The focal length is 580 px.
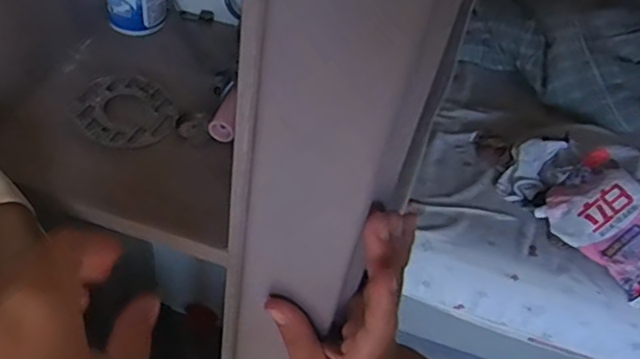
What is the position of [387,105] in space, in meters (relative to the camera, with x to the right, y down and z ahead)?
(0.025, -0.029, 0.237)

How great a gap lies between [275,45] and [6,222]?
0.619 ft

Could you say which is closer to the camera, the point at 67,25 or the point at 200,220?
the point at 200,220

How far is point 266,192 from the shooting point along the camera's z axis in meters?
0.283

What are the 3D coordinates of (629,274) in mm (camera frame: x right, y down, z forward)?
(610, 193, 1272)

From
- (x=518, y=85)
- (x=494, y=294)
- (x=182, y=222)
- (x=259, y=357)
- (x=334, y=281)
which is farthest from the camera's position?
(x=518, y=85)

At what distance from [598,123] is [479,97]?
0.944 ft

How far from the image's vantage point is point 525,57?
1.655 m

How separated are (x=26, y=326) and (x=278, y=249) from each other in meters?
0.154

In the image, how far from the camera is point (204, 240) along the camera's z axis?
1.138ft

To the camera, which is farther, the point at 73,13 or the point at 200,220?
the point at 73,13

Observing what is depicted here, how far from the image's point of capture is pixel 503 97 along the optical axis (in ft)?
5.412

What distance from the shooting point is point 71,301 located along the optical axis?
7.55 inches

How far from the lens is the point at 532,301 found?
4.306ft

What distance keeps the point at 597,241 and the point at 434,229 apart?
0.318m

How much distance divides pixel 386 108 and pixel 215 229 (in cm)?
15.5

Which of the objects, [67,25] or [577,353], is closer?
[67,25]

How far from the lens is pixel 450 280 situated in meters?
1.322

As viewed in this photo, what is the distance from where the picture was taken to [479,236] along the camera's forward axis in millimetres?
1311

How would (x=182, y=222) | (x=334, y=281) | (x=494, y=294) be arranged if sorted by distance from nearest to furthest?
1. (x=334, y=281)
2. (x=182, y=222)
3. (x=494, y=294)

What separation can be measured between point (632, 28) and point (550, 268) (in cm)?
82.7

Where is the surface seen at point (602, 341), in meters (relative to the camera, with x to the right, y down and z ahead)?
(0.585, 0.345, 1.328)

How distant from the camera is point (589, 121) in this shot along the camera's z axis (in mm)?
1603
